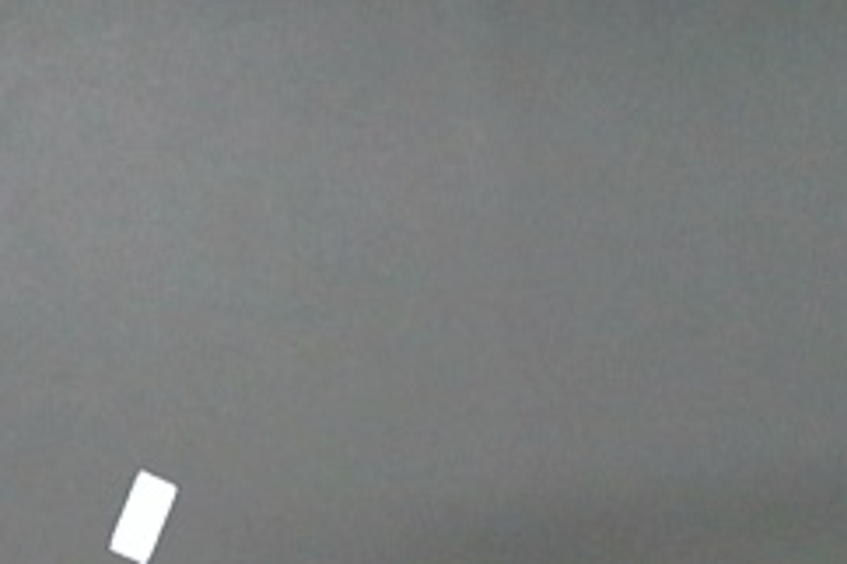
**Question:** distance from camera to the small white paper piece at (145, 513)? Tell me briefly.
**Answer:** Somewhere near 56.8cm.

